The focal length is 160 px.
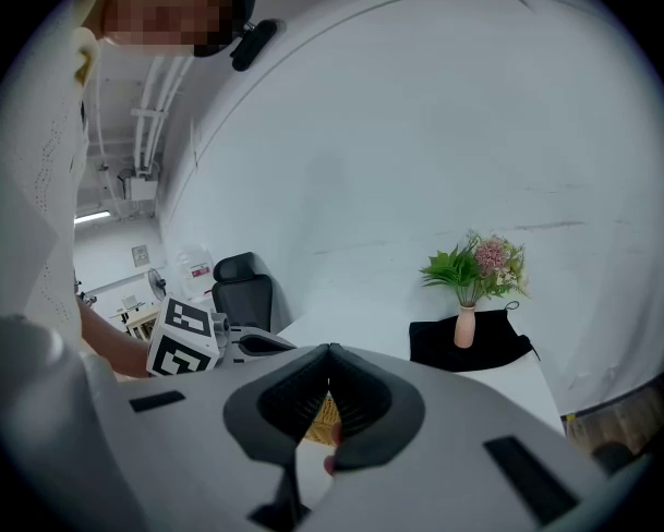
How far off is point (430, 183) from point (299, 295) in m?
0.741

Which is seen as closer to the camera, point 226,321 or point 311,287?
point 226,321

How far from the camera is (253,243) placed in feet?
3.051

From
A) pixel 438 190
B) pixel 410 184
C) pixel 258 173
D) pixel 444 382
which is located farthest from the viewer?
pixel 258 173

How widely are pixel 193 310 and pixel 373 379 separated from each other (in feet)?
0.692

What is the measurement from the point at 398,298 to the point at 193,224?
2077 mm

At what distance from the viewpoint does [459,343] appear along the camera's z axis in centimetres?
37.7

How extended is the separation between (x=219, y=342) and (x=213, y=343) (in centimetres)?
3.4

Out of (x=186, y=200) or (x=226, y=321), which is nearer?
(x=226, y=321)

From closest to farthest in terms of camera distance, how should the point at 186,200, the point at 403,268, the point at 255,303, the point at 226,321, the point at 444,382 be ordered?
the point at 444,382 < the point at 226,321 < the point at 403,268 < the point at 255,303 < the point at 186,200

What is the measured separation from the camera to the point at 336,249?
65.3 centimetres

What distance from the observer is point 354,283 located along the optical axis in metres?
0.649

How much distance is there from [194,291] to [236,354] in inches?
62.48

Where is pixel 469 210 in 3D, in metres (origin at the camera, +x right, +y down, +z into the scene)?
(0.406, -0.162, 0.390)

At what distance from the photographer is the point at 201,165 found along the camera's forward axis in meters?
1.133

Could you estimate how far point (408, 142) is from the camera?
0.421m

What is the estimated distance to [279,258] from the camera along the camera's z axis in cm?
84.0

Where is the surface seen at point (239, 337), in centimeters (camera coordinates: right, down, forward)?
(-13.1, 10.2, 20.5)

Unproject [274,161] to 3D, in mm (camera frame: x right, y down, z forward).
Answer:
(-283, -511, 703)

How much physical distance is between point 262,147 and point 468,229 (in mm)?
988

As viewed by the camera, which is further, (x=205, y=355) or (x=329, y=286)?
(x=329, y=286)

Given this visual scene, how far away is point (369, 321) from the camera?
0.657 meters

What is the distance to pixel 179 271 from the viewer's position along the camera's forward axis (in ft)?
3.920
